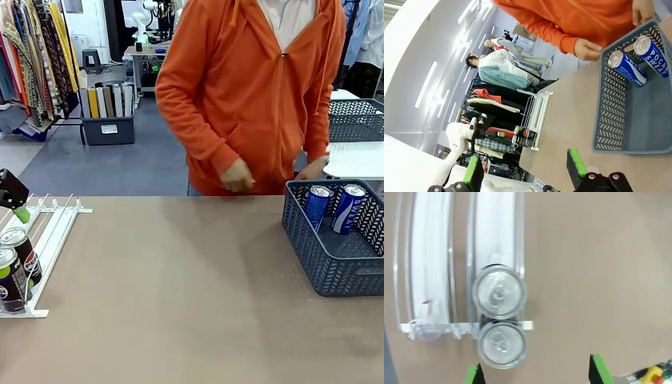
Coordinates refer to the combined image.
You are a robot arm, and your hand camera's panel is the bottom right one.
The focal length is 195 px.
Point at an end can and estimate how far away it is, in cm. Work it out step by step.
Location: (501, 342)
Endpoints: (476, 345), (525, 345)
Size in the image = 525 − 476 = 49 px
Physical size ≈ 5.3 cm
Depth = focal length × physical size ÷ size in the image = 195 × 5.3 ÷ 49 = 21.1 cm
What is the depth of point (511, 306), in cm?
20.2
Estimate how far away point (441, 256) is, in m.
0.302
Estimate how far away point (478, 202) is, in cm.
29.7
